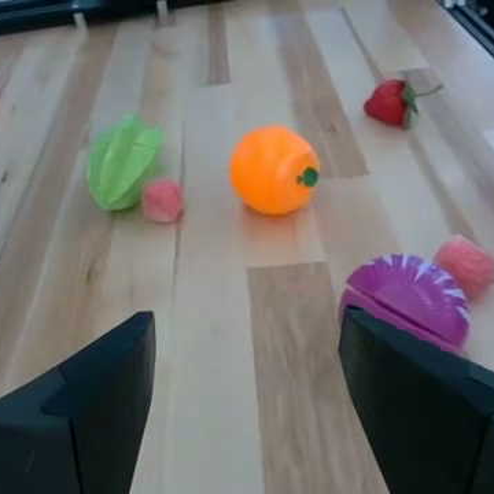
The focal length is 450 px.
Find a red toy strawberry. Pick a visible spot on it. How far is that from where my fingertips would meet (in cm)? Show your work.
Where the fingertips would meet: pixel (244, 329), depth ≈ 11.0 cm
Red toy strawberry: pixel (389, 104), depth ≈ 32.9 cm
Forward = object depth − fingertip depth = 32.9 − 11.0 = 21.9 cm
Right of the fingertips ≈ 12.8 cm
Down from the fingertips ≈ -12.8 cm
Total distance = √(forward² + right² + down²) = √(21.9² + 12.8² + (-12.8)²) = 28.4 cm
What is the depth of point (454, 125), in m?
0.33
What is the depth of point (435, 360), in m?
0.07
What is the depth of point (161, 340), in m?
0.24
